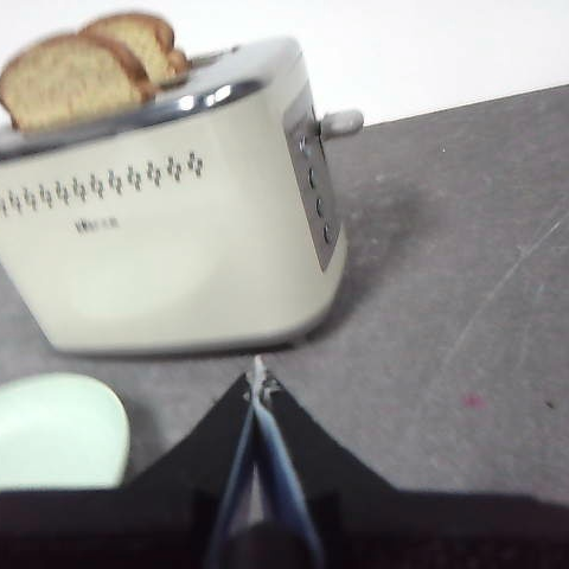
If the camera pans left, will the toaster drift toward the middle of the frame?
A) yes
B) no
A) yes
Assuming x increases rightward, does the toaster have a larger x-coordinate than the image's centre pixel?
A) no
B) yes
A) no
